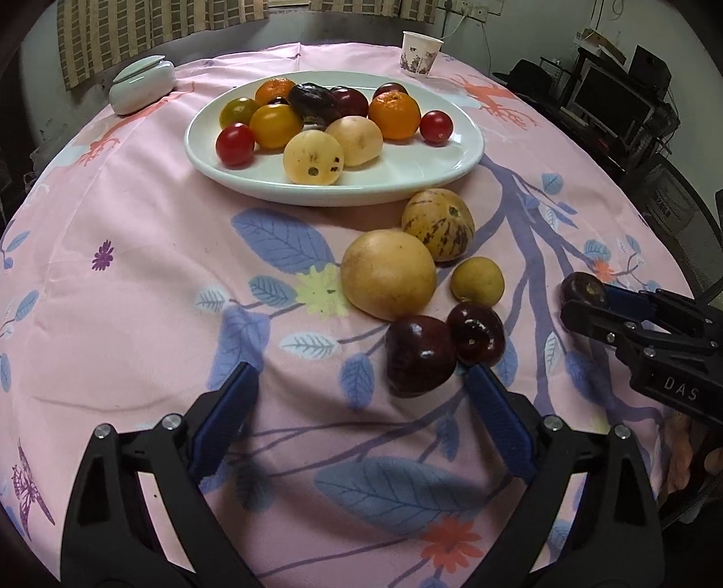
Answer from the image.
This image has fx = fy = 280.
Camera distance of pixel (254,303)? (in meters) 0.132 m
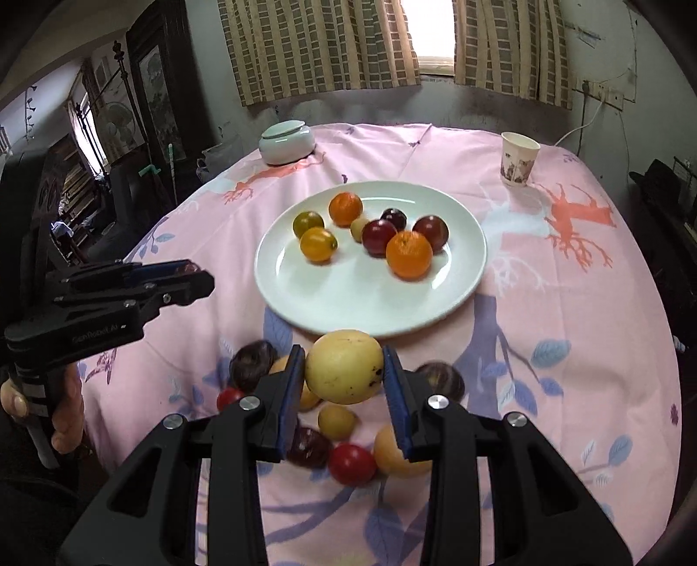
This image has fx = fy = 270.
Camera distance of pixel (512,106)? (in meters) 0.747 m
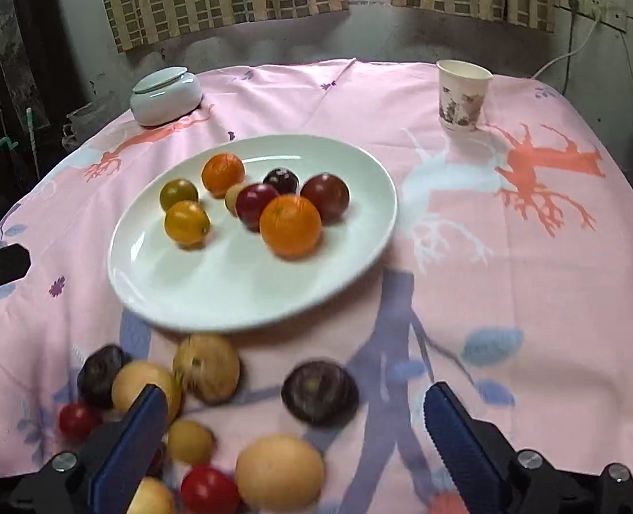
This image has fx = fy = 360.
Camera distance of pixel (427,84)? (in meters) 0.535 m
